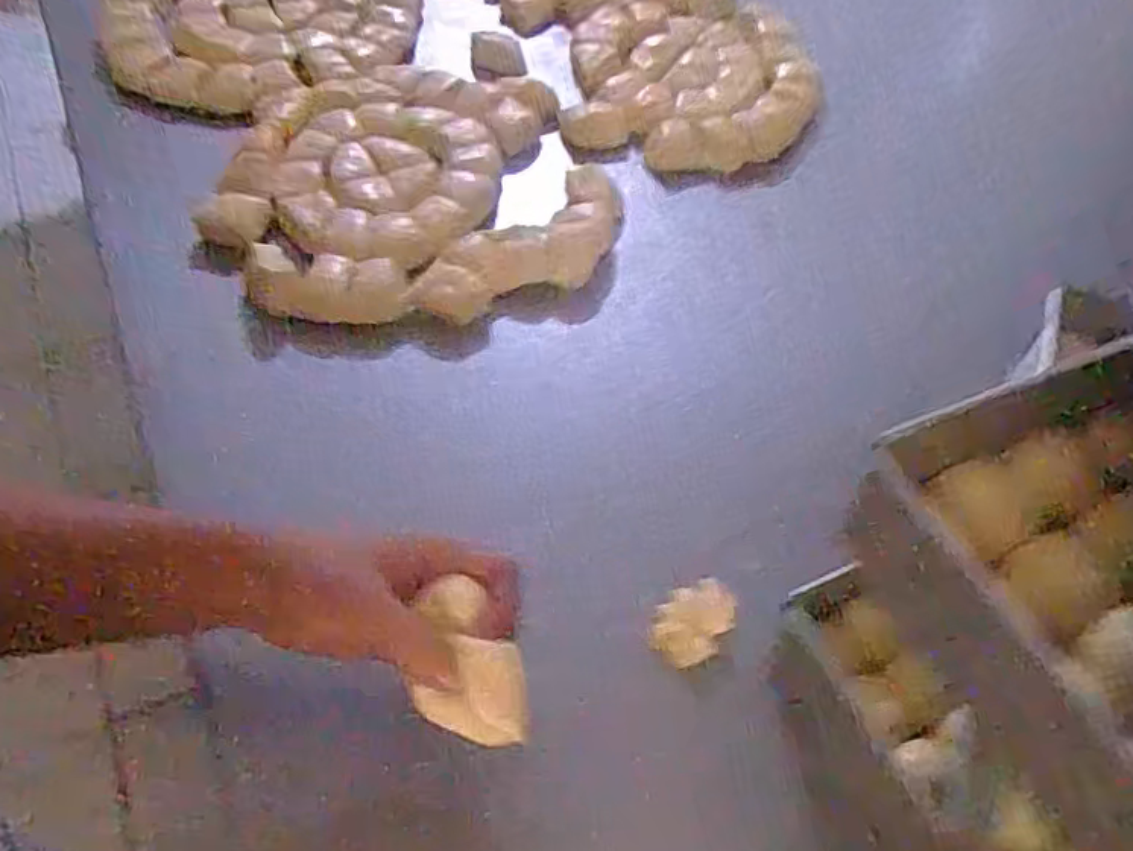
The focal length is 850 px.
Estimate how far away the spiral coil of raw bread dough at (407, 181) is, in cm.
71.8
